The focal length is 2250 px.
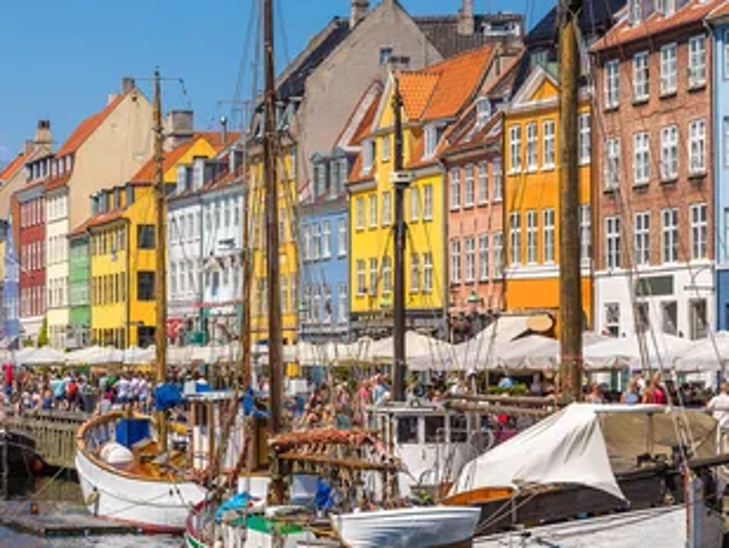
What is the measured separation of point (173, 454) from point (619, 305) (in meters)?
20.2

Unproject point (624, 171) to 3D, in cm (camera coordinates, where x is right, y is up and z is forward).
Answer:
(831, 329, 7288)

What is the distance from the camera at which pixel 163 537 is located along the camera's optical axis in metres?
51.9

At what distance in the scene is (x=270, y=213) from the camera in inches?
1872

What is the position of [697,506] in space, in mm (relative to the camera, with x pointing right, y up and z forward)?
(4840, -3386, 33257)

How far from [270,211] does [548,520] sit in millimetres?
13786

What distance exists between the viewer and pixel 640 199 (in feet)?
237

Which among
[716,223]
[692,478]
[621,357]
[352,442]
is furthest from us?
[716,223]

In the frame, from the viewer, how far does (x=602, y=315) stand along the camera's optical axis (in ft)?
239

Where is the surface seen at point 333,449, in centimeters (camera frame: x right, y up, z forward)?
(-56, -322, 4146)

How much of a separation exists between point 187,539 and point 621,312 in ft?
108

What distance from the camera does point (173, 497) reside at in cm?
5299

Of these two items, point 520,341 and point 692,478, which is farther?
point 520,341

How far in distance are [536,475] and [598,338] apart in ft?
63.4

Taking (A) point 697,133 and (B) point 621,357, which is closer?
(B) point 621,357

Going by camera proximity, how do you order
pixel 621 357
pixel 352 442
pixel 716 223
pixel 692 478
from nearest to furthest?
1. pixel 692 478
2. pixel 352 442
3. pixel 621 357
4. pixel 716 223

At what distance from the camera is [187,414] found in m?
60.3

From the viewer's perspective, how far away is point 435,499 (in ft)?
126

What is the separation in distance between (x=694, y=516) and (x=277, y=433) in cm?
1442

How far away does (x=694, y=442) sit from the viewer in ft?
123

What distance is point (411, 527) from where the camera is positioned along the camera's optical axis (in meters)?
34.7

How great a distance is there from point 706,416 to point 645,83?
1401 inches

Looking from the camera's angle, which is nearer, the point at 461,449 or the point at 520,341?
the point at 461,449
